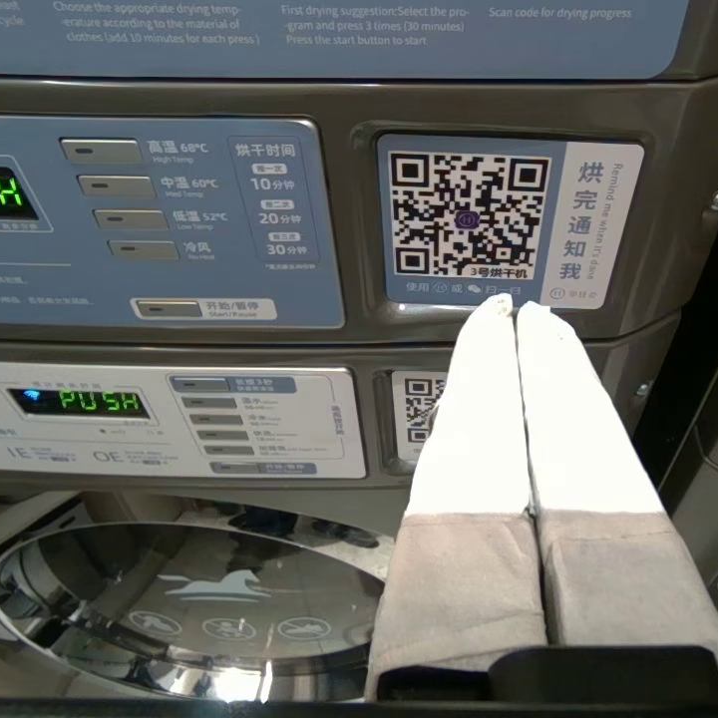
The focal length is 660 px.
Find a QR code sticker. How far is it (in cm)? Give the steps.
Location: (469, 197)
Endpoints: (391, 213), (542, 218)
Size in pixels = sqrt((542 - 391)^2 + (218 - 213)^2) = 151 px
Actual size: about 6.0 cm
Depth = focal length * actual size / size in pixels = 660 * 6.0 / 151 = 26.2 cm
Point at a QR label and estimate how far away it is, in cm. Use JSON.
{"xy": [416, 385], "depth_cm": 34.5}
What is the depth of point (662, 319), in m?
0.333
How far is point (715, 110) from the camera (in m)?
0.236
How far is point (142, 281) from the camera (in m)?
0.280
